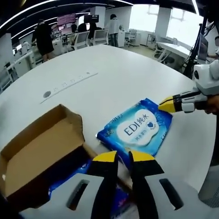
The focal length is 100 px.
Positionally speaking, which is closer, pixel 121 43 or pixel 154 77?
pixel 154 77

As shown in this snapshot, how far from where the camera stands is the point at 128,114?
0.742 ft

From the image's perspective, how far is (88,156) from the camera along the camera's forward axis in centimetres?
14.3

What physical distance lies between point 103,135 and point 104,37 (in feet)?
10.236

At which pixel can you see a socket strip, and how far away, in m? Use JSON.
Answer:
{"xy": [68, 82], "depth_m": 0.389}

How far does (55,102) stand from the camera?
309 millimetres

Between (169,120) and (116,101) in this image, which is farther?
(116,101)

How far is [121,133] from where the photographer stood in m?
0.195

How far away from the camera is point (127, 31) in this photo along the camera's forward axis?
3.459m

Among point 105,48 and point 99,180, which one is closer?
point 99,180

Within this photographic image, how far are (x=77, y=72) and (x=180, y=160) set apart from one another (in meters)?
0.534

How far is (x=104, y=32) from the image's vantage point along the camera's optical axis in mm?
2201

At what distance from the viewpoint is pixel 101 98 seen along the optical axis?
0.314m

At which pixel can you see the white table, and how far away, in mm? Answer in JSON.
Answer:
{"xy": [112, 73], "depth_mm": 425}

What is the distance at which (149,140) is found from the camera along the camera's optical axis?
0.184m

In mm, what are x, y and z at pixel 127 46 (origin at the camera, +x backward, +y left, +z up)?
(-3757, -734, 2958)

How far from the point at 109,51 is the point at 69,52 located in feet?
1.224

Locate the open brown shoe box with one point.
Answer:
(34,150)

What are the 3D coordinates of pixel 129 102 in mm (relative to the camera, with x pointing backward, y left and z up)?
(-299, -61, 22)

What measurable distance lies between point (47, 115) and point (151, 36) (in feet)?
16.529
